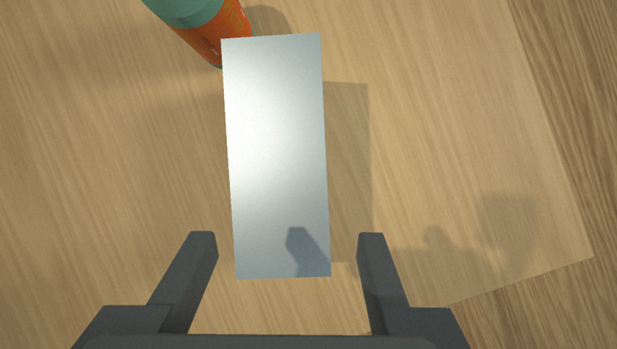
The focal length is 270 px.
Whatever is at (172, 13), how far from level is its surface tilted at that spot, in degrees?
59 degrees.
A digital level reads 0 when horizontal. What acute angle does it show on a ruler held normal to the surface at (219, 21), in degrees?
0 degrees.
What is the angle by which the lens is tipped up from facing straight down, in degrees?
3 degrees.
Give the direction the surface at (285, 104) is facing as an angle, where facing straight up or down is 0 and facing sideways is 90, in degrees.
0 degrees.
